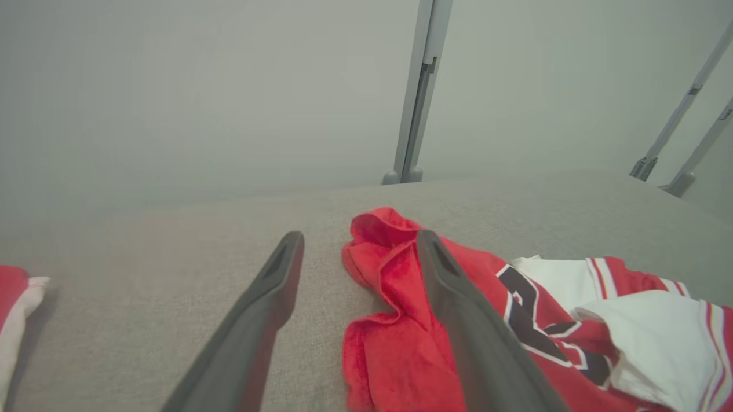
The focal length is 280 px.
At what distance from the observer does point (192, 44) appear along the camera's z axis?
462 millimetres

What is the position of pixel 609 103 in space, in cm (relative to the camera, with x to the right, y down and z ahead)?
(71.7, -30.3, 83.0)

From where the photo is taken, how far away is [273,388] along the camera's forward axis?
0.173 meters

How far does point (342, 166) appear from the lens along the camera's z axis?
0.681m

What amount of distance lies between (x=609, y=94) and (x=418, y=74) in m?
0.619

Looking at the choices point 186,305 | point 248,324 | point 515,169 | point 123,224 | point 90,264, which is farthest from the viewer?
point 515,169

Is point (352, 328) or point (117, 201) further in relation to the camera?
point (117, 201)

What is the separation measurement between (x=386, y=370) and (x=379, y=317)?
0.035 metres

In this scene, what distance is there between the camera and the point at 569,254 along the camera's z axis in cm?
30.3

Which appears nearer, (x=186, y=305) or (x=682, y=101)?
(x=186, y=305)

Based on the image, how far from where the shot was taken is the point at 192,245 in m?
0.282

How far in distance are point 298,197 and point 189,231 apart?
0.133 m

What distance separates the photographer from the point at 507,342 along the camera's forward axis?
0.061m

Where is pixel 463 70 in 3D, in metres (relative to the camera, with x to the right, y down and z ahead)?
(0.217, -0.304, 0.650)

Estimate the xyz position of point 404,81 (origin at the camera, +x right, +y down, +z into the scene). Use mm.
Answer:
(82, -265, 618)

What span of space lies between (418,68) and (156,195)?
60.3 centimetres

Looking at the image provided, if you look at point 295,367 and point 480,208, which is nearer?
point 295,367

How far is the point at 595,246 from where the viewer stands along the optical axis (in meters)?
0.323

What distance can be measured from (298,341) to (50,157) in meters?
0.598

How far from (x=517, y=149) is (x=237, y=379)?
92.2cm

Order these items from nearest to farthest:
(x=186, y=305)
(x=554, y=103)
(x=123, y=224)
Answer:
(x=186, y=305) → (x=123, y=224) → (x=554, y=103)

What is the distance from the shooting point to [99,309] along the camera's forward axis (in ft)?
0.691

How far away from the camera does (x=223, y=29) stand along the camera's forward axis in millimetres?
467
